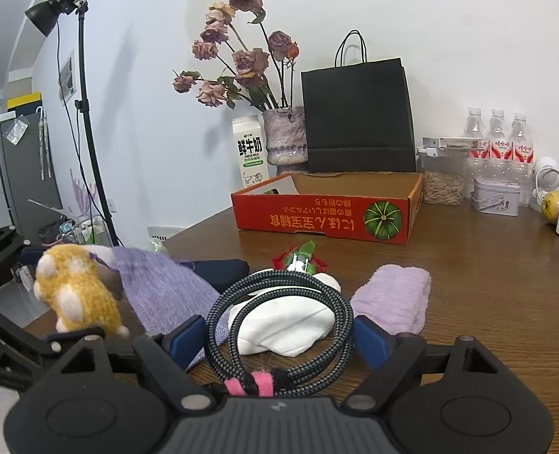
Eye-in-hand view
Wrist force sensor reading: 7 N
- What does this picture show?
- A robot's gripper is in front of a brown wooden table holding cloths, a coiled cord, an open box, a black bag, a vase of flowers and some bottles, with a white wall behind.
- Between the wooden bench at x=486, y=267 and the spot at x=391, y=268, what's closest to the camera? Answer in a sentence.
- For the wooden bench at x=486, y=267 versus the spot at x=391, y=268, closer to the camera is the spot at x=391, y=268.
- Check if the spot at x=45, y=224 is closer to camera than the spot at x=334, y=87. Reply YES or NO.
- NO
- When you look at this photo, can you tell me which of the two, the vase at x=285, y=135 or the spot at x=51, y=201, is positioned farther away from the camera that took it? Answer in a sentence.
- For the vase at x=285, y=135 versus the spot at x=51, y=201, the deeper object is the spot at x=51, y=201.
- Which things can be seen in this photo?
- There is a vase of dried-looking flowers, a black paper bag, a red-sided cardboard box, plastic bottles, a lidded container, a yellow and white plush toy, some cloths and a coiled dark cord.
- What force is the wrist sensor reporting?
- The wrist sensor is reporting 7 N.
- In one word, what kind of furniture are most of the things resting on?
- Table
